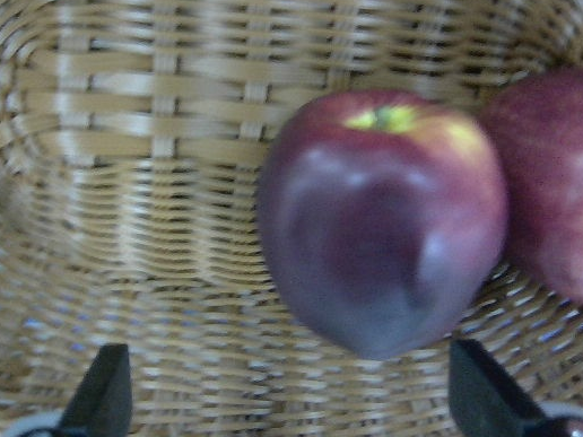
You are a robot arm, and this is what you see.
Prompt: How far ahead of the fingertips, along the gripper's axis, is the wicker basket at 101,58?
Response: 1.8 in.

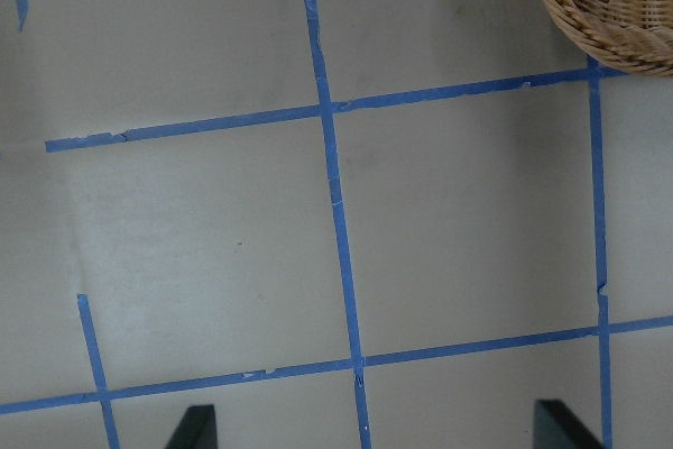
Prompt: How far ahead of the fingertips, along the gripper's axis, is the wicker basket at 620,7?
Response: 11.6 in.

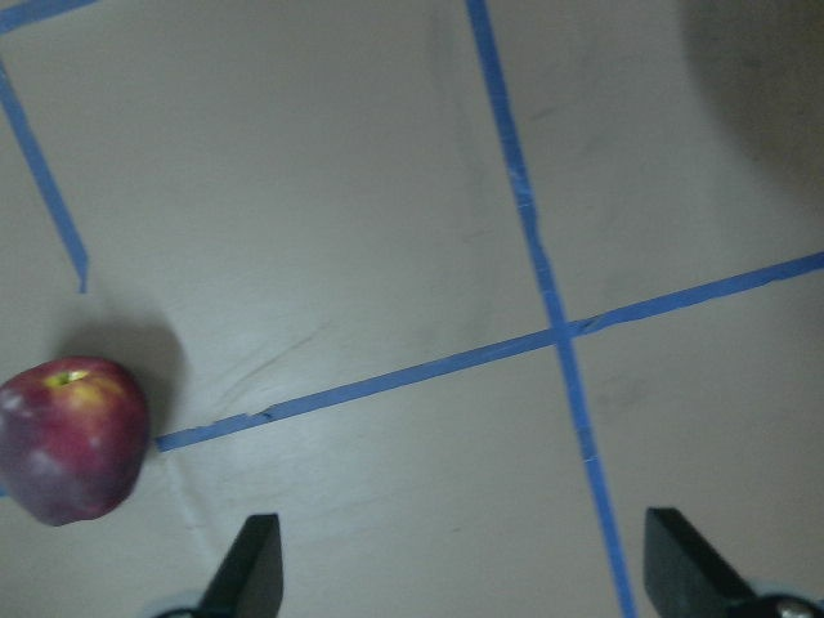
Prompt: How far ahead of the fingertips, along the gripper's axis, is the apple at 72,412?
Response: 5.5 in.

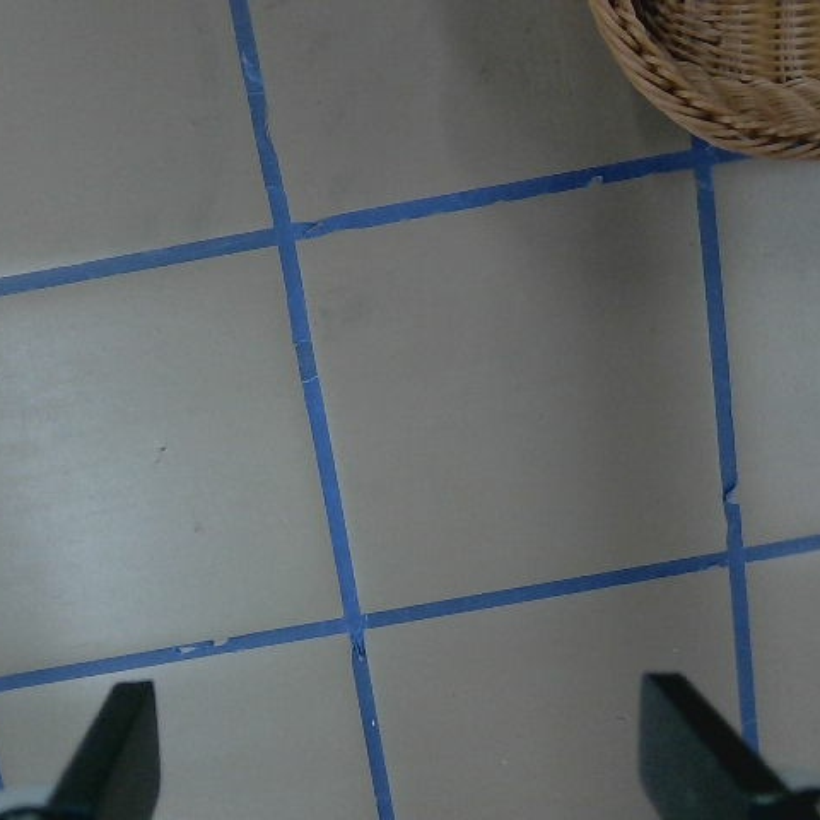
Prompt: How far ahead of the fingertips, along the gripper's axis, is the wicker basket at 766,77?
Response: 11.1 in.

